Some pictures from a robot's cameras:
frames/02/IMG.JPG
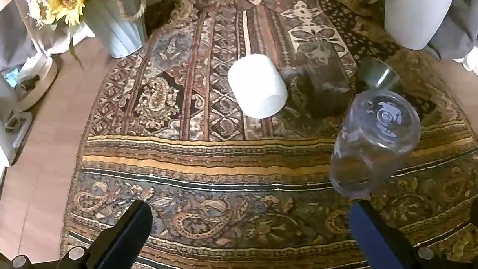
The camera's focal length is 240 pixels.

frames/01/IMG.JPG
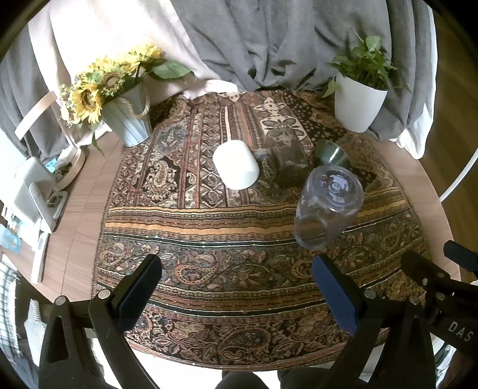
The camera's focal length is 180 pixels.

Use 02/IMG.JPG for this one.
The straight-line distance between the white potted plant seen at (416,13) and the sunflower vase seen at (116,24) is 56.6cm.
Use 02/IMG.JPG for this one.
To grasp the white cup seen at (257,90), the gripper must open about 6.3cm.
